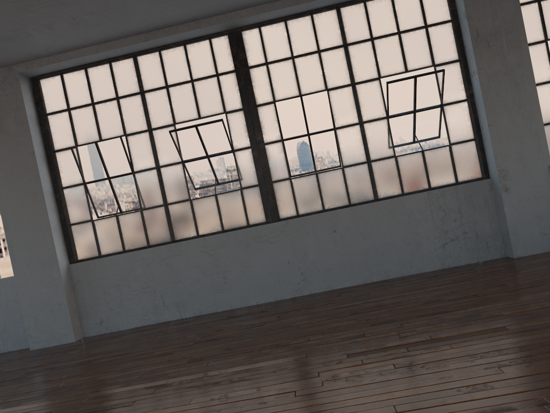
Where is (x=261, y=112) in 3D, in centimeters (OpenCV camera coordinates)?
(-16, -125, 553)

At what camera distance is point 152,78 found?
18.4 ft

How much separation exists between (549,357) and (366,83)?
12.3ft

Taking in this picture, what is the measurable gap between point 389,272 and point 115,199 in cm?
336

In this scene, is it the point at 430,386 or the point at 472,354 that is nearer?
the point at 430,386

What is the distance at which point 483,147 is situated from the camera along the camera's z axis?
532cm

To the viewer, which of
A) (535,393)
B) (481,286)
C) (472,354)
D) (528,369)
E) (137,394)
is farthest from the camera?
(481,286)

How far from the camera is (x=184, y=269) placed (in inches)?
220

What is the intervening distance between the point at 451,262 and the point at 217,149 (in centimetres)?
296

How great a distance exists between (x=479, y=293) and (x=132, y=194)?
13.1 feet

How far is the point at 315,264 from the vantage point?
5461 millimetres

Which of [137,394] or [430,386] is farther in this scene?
[137,394]

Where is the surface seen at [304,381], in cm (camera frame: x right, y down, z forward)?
(17, 95, 281)

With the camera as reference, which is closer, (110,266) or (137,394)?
(137,394)

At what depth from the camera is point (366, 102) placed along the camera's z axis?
5.43 meters

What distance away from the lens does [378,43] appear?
5399 mm

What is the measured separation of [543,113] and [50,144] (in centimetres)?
569

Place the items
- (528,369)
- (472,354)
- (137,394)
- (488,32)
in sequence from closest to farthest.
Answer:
(528,369)
(472,354)
(137,394)
(488,32)

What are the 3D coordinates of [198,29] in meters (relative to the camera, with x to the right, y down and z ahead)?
(-0.85, -2.12, 5.32)

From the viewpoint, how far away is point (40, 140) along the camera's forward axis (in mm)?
5650

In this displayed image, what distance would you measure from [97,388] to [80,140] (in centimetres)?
326

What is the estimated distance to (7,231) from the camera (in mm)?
5535

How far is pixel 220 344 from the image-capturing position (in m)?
4.05
